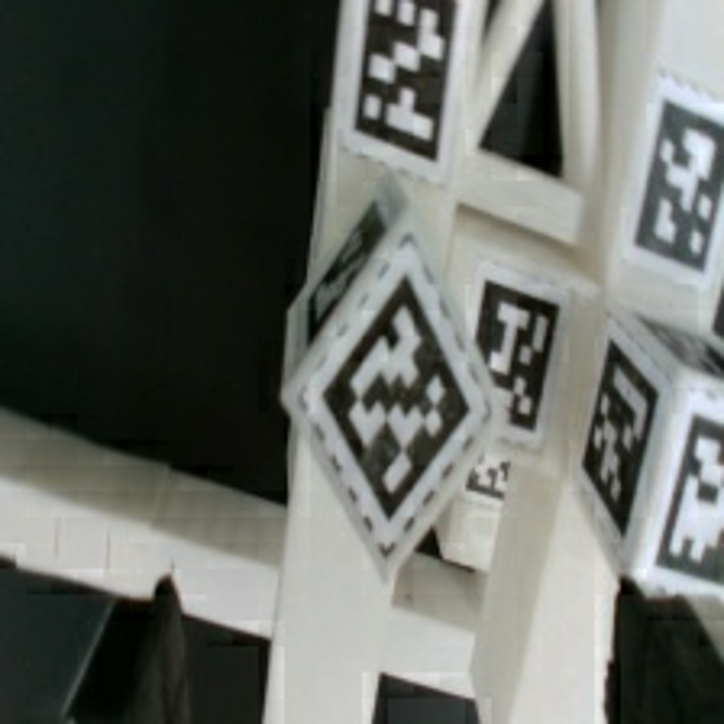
nearer of the surface at <576, 279> and the surface at <72, 531> = surface at <576, 279>
the surface at <441, 544> distance to camera (millimetres) = 233
the surface at <567, 473> vs the surface at <408, 98> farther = surface at <567, 473>
